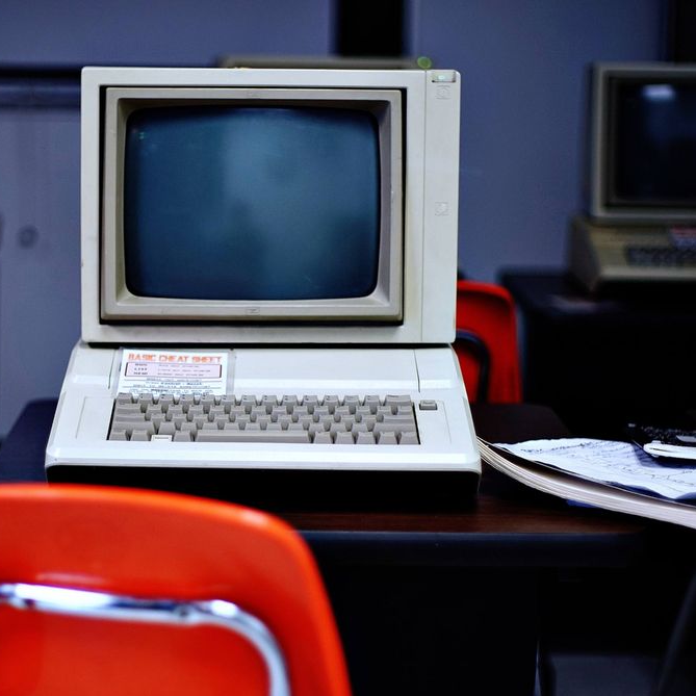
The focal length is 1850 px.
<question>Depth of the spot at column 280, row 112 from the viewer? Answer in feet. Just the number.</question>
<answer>5.8</answer>
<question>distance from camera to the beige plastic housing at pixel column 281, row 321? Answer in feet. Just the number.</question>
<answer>5.9</answer>
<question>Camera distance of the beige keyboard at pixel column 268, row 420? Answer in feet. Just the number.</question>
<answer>5.4</answer>
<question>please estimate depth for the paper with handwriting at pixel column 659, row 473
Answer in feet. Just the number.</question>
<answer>5.3</answer>
